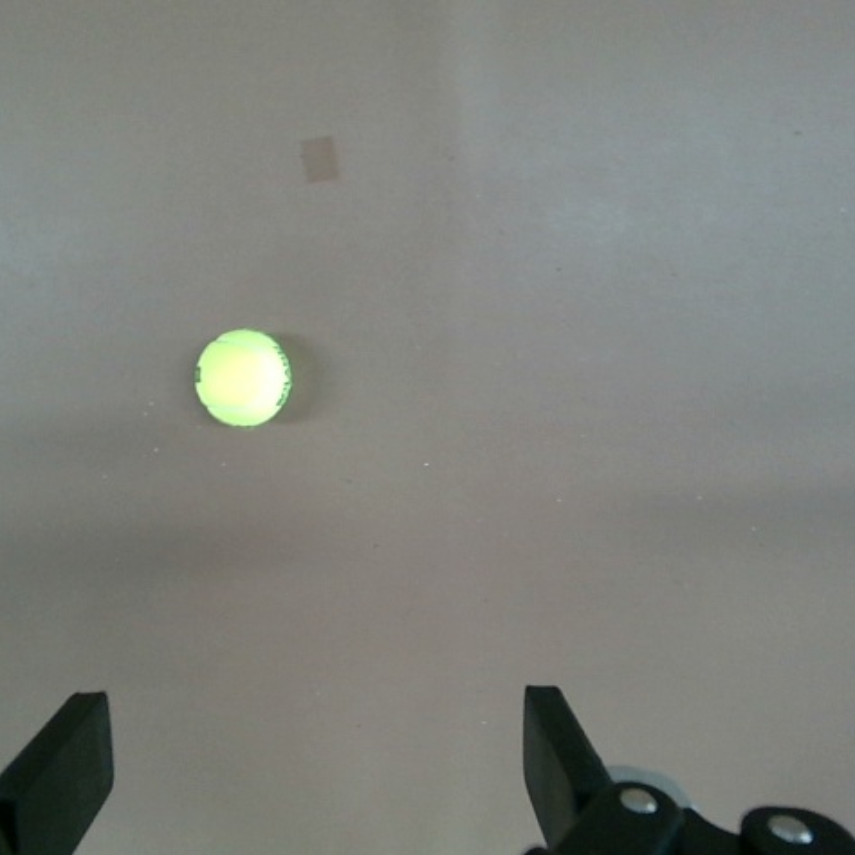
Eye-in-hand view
3 cm wide hole, the tennis ball pass or not
a: No
b: Yes
a
Please report the distance between the lens and the tennis ball.
a: 77.7 cm
b: 49.0 cm
b
